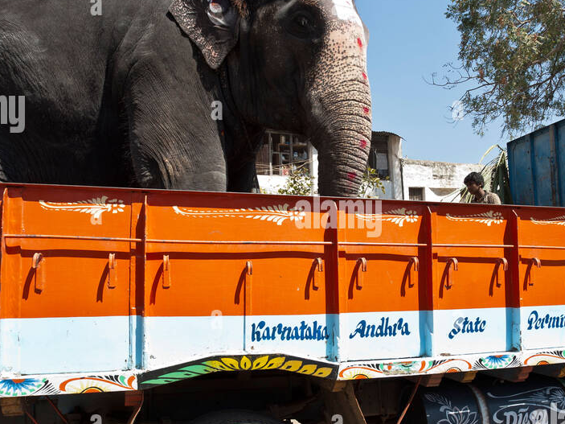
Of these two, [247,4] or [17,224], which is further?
[247,4]

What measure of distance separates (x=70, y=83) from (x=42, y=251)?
214 centimetres

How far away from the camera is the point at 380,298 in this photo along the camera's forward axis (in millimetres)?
3419

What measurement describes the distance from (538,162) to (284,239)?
13.7 feet

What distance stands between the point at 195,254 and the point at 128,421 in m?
0.91

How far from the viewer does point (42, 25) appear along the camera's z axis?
15.6 ft

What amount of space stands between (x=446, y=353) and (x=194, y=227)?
163 cm

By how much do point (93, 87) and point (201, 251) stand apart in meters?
2.18

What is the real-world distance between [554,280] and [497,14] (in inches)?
387

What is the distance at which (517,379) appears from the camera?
3.82m

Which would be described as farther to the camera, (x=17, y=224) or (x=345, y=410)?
(x=345, y=410)

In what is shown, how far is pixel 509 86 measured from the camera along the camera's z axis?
1286 centimetres

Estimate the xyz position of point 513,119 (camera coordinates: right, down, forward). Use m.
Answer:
(5.21, -2.08, 13.62)

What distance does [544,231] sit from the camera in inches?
153

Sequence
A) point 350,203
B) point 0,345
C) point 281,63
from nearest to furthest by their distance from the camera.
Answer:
point 0,345 → point 350,203 → point 281,63

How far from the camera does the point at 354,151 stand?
4.33 meters

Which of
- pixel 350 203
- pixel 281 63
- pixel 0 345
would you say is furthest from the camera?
pixel 281 63

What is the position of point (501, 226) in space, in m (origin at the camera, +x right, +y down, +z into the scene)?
(1.38, 0.09, 3.79)

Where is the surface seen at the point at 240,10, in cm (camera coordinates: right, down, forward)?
(-31, -153, 485)

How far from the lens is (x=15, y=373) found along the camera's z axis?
112 inches

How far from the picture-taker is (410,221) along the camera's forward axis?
140 inches

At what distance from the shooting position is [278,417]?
12.3 ft

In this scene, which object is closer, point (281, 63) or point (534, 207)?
point (534, 207)
